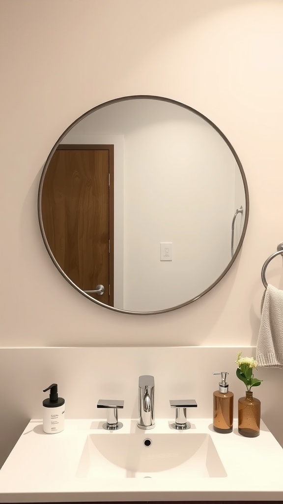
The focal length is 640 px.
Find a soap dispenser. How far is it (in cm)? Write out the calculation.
Location: (223, 406)
Opposite edges: (223, 371), (223, 433)
Size in the image = 433 − 371 = 62 px
True size ≈ 17.3 cm
Distance = focal length × true size ÷ size in the image = 640 × 17.3 ÷ 62 = 178.6 cm
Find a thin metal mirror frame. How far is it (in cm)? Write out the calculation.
Location: (46, 169)
Opposite edges: (132, 96), (154, 314)
Size in the image = √((154 − 132)² + (314 − 96)²) = 219 px
True size ≈ 63.6 cm
Distance = focal length × true size ÷ size in the image = 640 × 63.6 ÷ 219 = 185.9 cm
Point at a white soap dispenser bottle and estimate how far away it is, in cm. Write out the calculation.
Location: (53, 411)
Opposite edges: (53, 383), (53, 433)
Size in the image = 433 − 383 = 50 px
True size ≈ 14.0 cm
Distance = focal length × true size ÷ size in the image = 640 × 14.0 ÷ 50 = 179.2 cm
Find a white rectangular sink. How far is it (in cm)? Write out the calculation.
Location: (150, 456)
Opposite edges: (82, 456), (219, 458)
Size in the image = √((219 − 82)² + (458 − 456)²) = 137 px
True size ≈ 38.1 cm
Distance = focal length × true size ÷ size in the image = 640 × 38.1 ÷ 137 = 178.0 cm
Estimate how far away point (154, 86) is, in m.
1.863
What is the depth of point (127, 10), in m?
1.858
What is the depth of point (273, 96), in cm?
186.7
